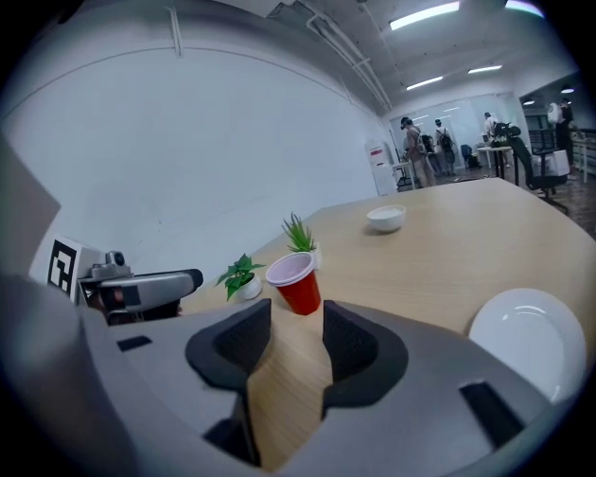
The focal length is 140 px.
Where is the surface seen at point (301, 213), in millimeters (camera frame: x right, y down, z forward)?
(22, -164, 922)

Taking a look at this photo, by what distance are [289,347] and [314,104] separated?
1812 mm

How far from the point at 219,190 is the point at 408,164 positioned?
362.8 cm

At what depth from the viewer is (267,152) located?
0.761 meters

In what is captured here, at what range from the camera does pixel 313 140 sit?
106.9cm

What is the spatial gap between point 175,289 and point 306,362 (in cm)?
16.9

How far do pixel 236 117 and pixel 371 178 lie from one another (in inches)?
81.61

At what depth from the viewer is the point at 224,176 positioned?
1.969ft

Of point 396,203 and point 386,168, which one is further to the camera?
point 386,168

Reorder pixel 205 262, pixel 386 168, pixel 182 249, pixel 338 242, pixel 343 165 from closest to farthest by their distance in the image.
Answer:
pixel 338 242 → pixel 182 249 → pixel 205 262 → pixel 343 165 → pixel 386 168

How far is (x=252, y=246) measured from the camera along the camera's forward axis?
2.236 feet

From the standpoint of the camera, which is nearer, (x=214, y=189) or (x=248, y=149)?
(x=214, y=189)

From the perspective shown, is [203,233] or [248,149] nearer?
[203,233]

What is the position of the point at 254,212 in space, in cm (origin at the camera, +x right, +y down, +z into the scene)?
(-21.9, -13.2, 70.3)

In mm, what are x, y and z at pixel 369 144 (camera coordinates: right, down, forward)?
(1183, -1540, 1942)

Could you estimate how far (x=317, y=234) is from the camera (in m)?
0.542

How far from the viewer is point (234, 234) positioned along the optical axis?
0.628 metres

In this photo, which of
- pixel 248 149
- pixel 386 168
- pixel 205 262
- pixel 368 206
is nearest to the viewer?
pixel 205 262

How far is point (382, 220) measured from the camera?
31.6 centimetres

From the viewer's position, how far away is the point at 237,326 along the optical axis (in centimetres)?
6.3

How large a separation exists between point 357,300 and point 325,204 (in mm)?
997

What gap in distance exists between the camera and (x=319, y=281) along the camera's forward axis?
0.927 ft

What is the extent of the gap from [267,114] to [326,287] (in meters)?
1.075
